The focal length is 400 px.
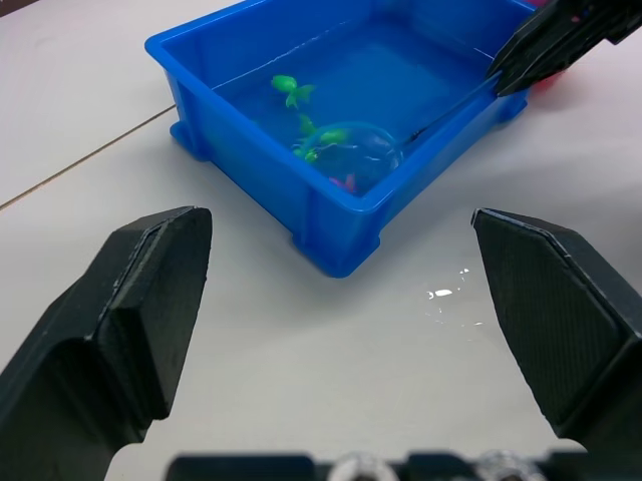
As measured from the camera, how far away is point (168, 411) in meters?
0.07

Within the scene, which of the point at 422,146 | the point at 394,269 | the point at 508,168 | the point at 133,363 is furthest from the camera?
the point at 508,168

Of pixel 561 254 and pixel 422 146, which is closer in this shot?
pixel 561 254

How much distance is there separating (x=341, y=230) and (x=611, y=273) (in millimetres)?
160

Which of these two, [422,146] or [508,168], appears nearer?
[422,146]

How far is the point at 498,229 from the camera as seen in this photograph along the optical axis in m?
0.09

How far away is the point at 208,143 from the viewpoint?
27.6 cm

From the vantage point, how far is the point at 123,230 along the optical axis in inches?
2.86

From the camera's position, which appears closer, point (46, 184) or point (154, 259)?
point (154, 259)

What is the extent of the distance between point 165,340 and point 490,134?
0.33 meters

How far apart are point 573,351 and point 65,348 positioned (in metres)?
0.08

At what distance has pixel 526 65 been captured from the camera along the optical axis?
0.25 metres

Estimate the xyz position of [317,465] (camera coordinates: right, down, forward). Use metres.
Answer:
(0.000, 0.028, 0.047)

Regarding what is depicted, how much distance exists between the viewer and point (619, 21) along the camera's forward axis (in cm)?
23.3

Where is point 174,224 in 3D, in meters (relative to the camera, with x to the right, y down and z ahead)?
(-0.028, -0.003, 0.074)

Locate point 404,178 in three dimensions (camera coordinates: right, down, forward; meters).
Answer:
(0.044, -0.032, 0.210)

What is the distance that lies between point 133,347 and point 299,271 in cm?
19.7

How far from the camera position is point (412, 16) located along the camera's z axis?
380mm

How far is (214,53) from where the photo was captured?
283 millimetres

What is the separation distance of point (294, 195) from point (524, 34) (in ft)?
0.61

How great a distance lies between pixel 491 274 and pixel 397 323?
0.16 meters

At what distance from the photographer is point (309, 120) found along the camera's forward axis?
1.003 feet

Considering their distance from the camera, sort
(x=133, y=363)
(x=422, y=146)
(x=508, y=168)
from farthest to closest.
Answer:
1. (x=508, y=168)
2. (x=422, y=146)
3. (x=133, y=363)
